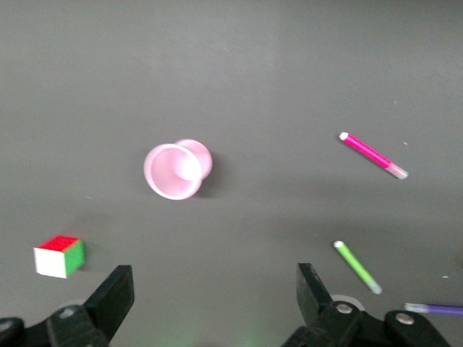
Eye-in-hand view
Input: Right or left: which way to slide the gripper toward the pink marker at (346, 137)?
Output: To bring the tool in line with the pink marker, nudge it right.
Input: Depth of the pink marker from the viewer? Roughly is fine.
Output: Relative to the camera, the pink marker sits at a depth of 48 cm.
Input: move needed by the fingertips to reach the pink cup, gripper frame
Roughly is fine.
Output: To bring the fingertips to the pink cup, the gripper must move 10 cm left, 5 cm up and 38 cm forward.
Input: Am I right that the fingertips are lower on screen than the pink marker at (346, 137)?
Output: Yes.
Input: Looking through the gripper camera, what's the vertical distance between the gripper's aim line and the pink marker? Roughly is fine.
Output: The up/down move of the end effector in its own frame that lines it up with the pink marker is 10 cm up.
